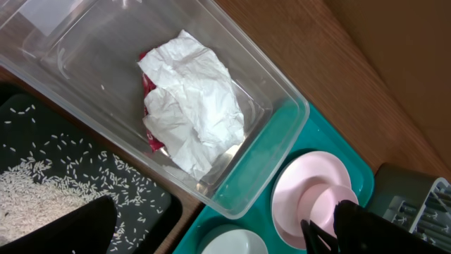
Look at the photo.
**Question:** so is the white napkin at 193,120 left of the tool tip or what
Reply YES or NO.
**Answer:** YES

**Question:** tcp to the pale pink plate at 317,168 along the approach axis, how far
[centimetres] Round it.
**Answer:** 29 centimetres

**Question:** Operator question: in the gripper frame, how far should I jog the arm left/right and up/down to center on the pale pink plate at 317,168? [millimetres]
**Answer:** Right 176 millimetres / down 194 millimetres

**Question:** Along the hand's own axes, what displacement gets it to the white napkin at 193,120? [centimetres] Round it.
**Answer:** Left 4 centimetres / down 5 centimetres / forward 21 centimetres

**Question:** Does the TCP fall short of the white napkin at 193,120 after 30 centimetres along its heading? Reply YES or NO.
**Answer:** NO

